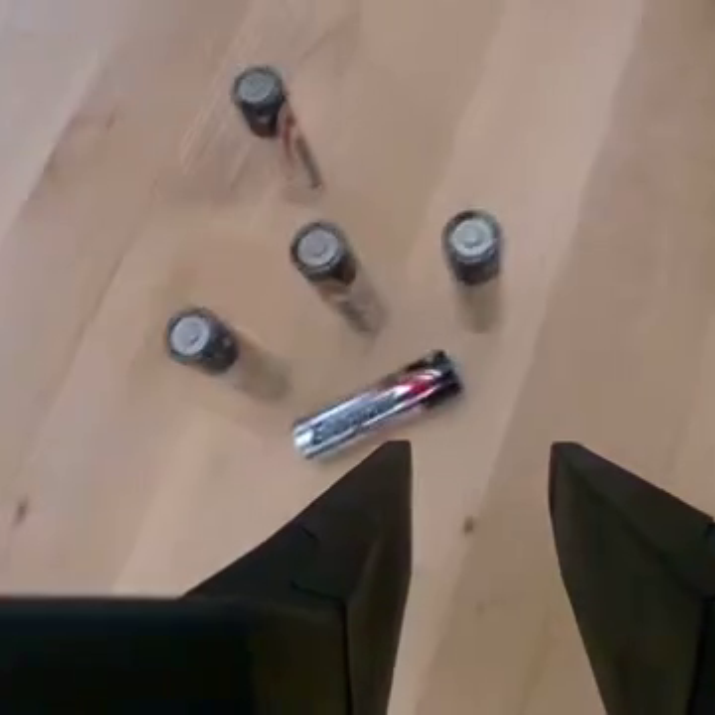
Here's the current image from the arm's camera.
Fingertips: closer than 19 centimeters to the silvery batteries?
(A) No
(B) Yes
B
